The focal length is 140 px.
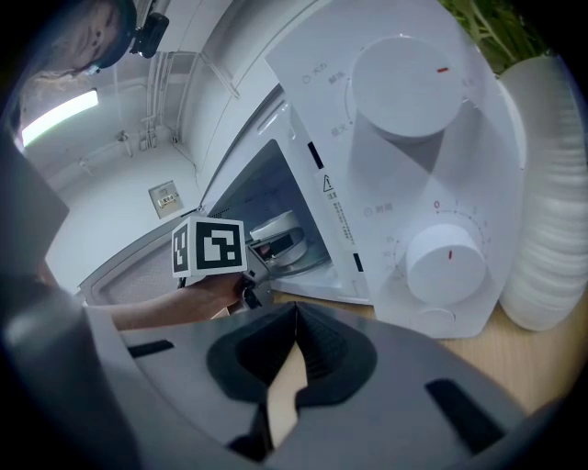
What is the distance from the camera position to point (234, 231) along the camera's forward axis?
16.2cm

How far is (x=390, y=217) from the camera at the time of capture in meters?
0.063

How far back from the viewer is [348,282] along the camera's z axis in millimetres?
151

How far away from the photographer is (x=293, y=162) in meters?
0.115

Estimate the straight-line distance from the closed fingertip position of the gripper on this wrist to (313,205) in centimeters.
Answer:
8.7

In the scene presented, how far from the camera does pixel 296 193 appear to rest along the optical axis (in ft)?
1.423

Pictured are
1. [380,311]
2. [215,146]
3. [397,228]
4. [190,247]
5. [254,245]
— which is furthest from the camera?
[215,146]

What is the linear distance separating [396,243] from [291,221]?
0.204 m

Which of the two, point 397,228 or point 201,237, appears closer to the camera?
point 397,228

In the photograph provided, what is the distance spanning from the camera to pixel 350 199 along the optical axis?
0.240ft

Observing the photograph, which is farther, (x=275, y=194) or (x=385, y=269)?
(x=275, y=194)

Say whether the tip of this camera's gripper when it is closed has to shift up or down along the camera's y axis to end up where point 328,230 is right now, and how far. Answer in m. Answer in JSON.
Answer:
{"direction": "up", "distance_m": 0.057}

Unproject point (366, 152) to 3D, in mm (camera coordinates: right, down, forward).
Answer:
(33, -39, 55)

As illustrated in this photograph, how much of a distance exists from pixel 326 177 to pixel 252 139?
91mm

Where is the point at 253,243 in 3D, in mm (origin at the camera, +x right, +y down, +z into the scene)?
(-60, 12, 188)

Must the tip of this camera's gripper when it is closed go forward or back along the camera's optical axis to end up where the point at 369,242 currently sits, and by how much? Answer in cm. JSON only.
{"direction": "back", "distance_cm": 2.8}

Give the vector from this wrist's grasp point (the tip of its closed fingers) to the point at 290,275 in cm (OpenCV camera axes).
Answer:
(-0.3, 2.1, 14.1)

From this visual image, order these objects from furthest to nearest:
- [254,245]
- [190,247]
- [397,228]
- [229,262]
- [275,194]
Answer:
[275,194]
[254,245]
[229,262]
[190,247]
[397,228]

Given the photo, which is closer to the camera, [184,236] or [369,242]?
[369,242]

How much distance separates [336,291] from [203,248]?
169 mm

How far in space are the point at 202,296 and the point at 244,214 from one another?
278 mm

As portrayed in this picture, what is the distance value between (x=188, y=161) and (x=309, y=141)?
3244mm

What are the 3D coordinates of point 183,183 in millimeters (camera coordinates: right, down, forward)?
(-2098, -969, 2071)

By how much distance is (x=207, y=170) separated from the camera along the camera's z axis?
76.63 inches

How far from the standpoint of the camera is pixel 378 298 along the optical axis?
96mm

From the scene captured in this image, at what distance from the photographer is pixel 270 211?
471 millimetres

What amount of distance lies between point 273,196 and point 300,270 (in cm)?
31.9
